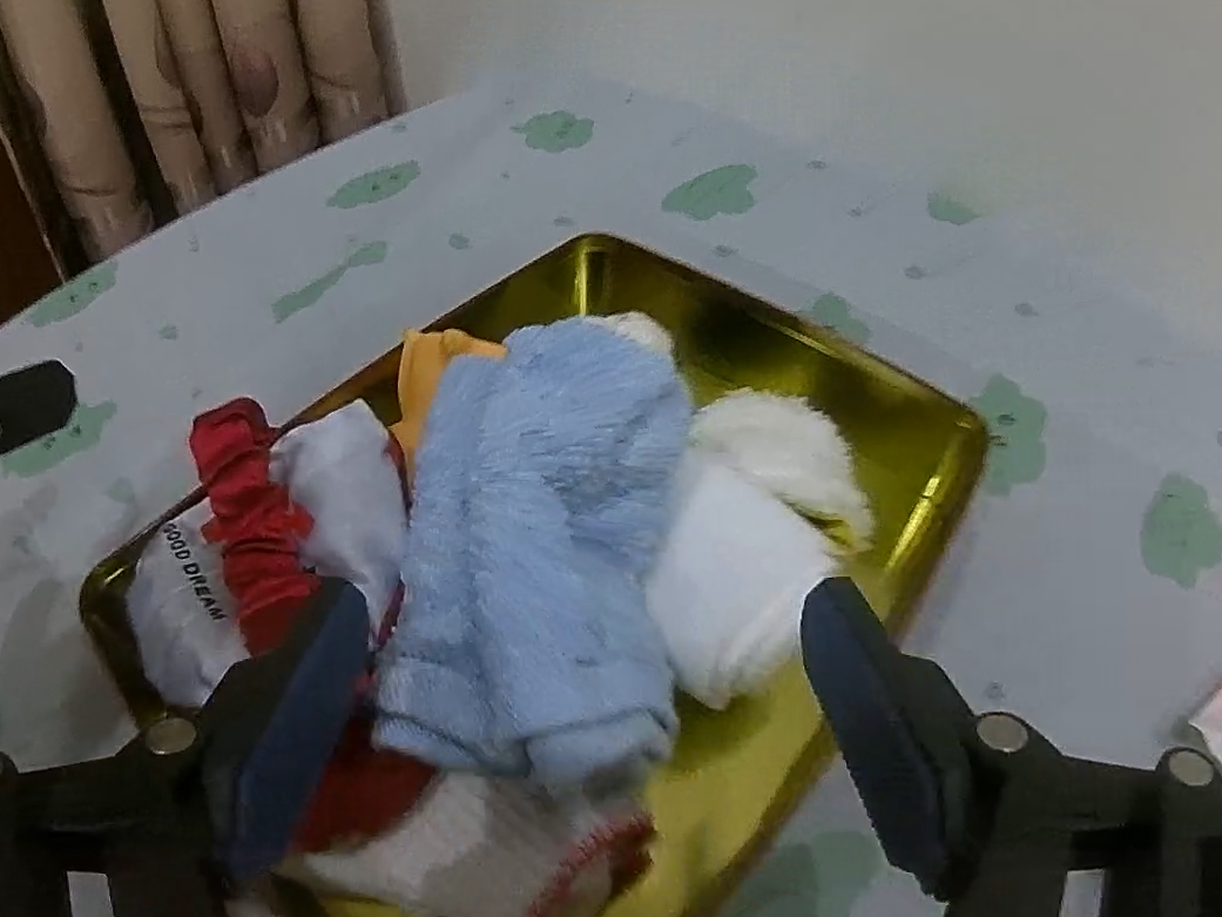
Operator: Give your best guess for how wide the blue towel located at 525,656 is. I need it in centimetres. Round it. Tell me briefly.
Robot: Looks like 6 centimetres.
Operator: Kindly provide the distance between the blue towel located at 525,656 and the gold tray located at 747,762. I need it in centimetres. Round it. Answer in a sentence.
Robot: It's about 9 centimetres.
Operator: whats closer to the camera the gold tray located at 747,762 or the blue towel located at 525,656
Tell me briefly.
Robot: The blue towel, it seems.
